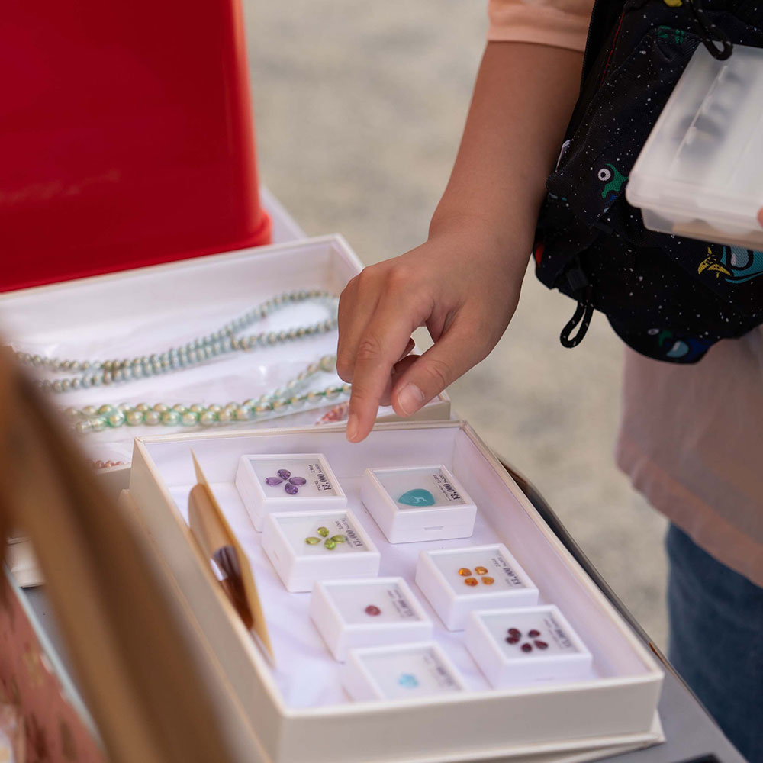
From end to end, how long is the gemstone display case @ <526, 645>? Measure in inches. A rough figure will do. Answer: 2 in
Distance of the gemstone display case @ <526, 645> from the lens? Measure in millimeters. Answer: 700 mm
